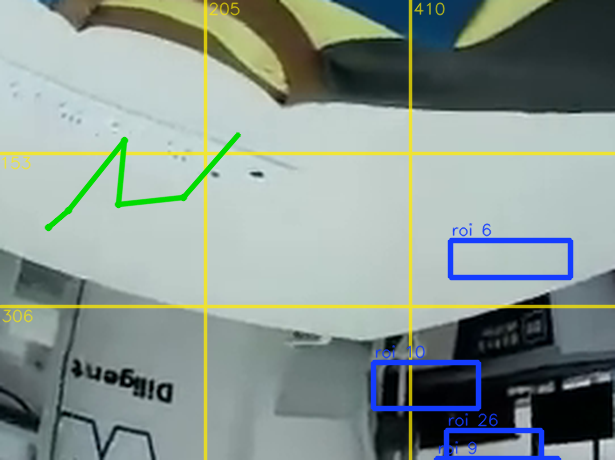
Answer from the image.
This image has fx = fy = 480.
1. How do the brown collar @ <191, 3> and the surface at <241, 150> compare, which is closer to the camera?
the brown collar @ <191, 3>
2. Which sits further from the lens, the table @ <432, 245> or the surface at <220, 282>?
the surface at <220, 282>
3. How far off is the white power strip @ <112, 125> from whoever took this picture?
12.5 inches
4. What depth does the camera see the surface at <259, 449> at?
83.7 inches
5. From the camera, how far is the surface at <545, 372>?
79.8 inches
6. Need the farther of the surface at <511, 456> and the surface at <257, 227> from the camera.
the surface at <511, 456>
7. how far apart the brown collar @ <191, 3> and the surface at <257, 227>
11.2 inches
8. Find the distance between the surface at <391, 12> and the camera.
7.3 inches
